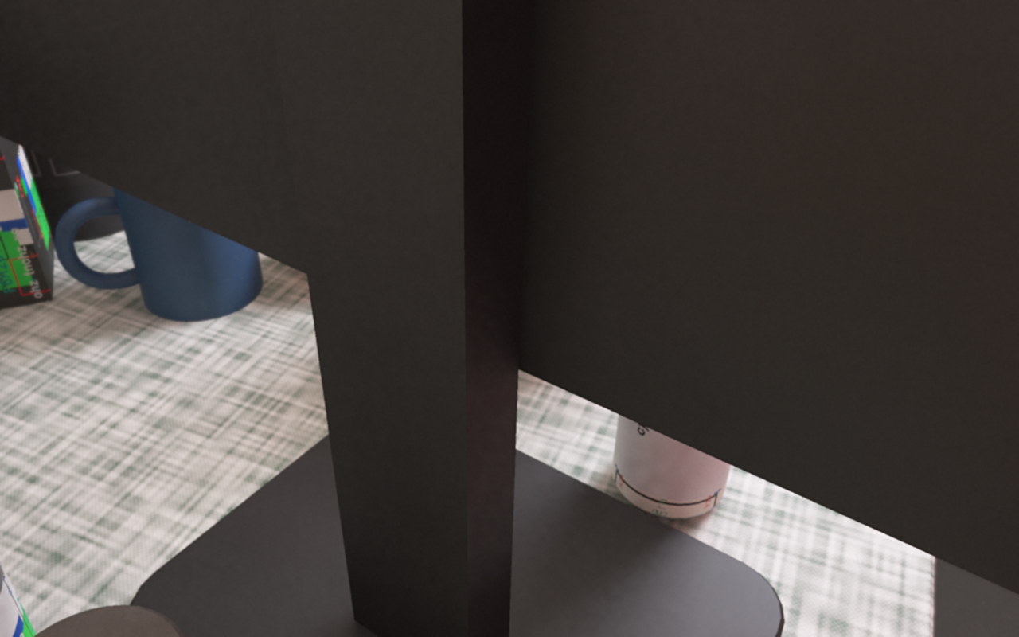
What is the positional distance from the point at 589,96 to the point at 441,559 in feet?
0.505

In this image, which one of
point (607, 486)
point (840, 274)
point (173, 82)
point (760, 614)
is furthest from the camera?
point (607, 486)

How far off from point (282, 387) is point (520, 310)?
0.258 metres

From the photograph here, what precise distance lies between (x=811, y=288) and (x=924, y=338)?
0.078ft

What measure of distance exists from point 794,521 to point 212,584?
0.826 feet

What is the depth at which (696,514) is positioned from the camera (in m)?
0.385

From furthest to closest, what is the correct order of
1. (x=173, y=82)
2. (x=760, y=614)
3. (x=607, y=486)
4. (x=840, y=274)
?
(x=607, y=486) > (x=760, y=614) > (x=173, y=82) > (x=840, y=274)

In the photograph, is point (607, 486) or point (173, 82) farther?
point (607, 486)

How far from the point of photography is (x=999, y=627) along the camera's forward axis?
54.29 inches

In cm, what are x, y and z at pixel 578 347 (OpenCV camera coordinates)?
(1.8, 0.8, 23.1)

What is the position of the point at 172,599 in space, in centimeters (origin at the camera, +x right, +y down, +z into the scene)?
(-13.2, 11.0, 33.8)

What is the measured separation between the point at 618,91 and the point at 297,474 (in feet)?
0.878

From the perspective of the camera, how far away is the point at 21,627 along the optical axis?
0.295 m

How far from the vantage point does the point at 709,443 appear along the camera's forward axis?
8.66 inches

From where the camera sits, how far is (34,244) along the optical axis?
0.498 meters

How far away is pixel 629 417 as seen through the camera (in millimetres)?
232

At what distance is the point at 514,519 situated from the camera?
37.5 centimetres

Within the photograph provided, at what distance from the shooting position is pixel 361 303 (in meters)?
0.232

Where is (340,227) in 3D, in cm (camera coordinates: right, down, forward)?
(-4.3, -2.3, 22.2)

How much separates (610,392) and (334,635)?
167mm

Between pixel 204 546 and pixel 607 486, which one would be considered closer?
pixel 204 546

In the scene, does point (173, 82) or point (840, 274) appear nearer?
point (840, 274)

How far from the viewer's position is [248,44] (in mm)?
249
